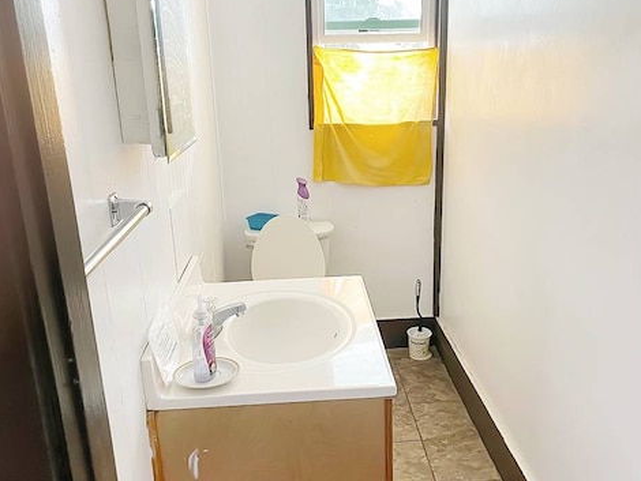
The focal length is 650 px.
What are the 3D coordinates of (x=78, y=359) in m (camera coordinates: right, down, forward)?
(-0.25, 0.12, 0.66)

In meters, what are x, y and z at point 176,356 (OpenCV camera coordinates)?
(-0.33, 0.27, 1.47)

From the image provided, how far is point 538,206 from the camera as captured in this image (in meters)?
1.85

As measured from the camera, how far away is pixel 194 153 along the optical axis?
219cm

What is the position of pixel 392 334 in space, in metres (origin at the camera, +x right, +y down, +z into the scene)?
(0.36, 0.48, 3.24)

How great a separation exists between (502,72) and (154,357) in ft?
4.82

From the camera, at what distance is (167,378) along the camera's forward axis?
1.36 m

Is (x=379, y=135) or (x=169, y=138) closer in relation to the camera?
(x=169, y=138)

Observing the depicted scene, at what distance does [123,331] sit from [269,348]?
65cm

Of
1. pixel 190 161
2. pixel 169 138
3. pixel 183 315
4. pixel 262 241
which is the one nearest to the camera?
pixel 169 138

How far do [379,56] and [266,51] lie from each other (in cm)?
49

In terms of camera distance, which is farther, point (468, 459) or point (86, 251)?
point (468, 459)

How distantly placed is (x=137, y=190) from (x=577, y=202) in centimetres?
103

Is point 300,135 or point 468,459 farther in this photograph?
point 300,135

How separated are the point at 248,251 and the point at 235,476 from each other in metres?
1.68

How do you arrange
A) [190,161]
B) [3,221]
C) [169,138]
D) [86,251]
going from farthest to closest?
[190,161] > [169,138] > [86,251] > [3,221]

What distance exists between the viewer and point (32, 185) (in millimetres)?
575

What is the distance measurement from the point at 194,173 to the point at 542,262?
44.8 inches

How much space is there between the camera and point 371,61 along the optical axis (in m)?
2.85

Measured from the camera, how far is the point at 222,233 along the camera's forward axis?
2977 mm

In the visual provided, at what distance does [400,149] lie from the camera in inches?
115

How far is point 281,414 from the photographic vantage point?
53.3 inches

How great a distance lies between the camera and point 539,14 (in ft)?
5.98
